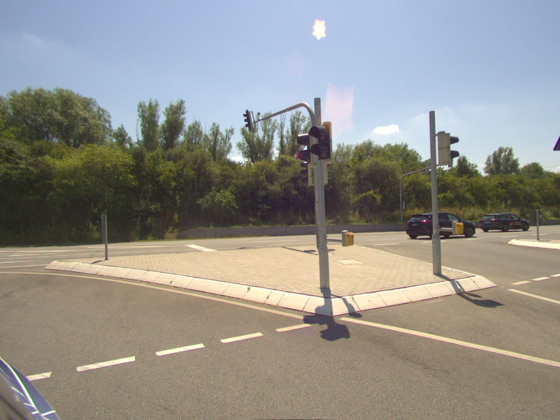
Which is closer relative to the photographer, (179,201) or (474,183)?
(179,201)

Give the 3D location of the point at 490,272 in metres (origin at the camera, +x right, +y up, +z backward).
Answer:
(4.80, -1.39, -7.73)

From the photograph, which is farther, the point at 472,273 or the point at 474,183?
the point at 474,183

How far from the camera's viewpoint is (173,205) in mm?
31304

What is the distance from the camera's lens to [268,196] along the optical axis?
33736 mm

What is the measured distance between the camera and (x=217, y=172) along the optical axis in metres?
34.9

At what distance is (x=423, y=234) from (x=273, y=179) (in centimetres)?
2003

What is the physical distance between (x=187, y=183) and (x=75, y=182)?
8.67 m

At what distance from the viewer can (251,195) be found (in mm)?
35965

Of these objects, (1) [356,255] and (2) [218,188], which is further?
(2) [218,188]

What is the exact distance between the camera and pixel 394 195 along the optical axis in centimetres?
4143

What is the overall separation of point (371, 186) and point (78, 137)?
3187cm

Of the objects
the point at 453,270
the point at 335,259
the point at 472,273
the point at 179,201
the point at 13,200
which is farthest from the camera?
the point at 179,201

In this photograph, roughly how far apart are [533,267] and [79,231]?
27.8 metres

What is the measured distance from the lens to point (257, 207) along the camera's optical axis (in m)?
33.0

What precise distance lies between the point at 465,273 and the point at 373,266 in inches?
76.6

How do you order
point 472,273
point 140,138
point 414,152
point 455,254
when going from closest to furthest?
point 472,273, point 455,254, point 140,138, point 414,152

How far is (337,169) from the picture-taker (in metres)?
37.0

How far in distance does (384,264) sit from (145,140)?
3528 centimetres

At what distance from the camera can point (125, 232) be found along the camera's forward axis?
27887 millimetres

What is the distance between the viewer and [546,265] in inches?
338

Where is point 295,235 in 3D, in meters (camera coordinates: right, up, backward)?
(1.46, -2.27, -31.70)

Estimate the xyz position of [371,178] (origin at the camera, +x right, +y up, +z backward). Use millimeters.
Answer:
(10977, 3654, -41100)
